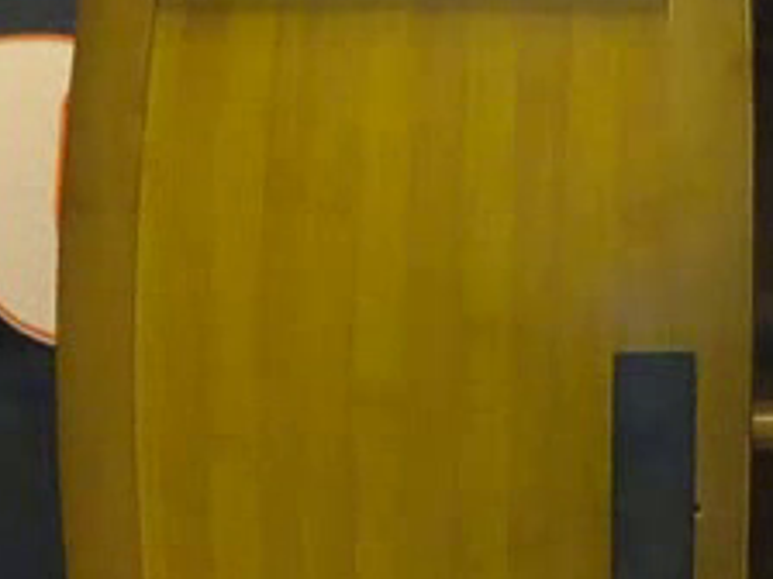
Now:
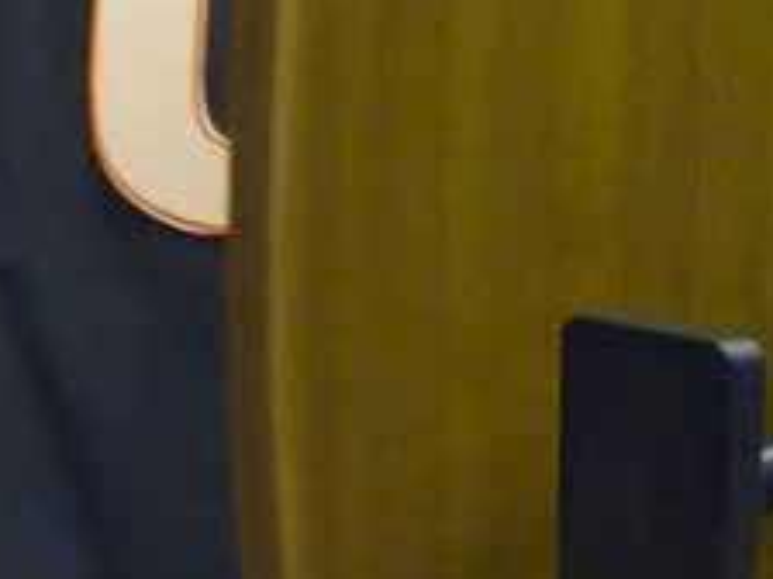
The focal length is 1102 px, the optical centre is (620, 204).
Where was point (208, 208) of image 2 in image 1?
[50, 325]
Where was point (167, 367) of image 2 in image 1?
[26, 466]
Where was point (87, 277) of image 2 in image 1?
out of view
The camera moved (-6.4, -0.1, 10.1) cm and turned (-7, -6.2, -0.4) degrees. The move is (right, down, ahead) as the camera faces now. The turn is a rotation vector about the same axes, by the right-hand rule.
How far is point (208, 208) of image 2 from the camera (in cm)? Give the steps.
Same point in image 1: (50, 325)
Lens distortion: too large to triangulate
Estimated depth ≈ 90.9 cm
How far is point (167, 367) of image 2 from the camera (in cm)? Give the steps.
Same point in image 1: (26, 466)
Lens distortion: too large to triangulate
Estimated depth ≈ 95.2 cm
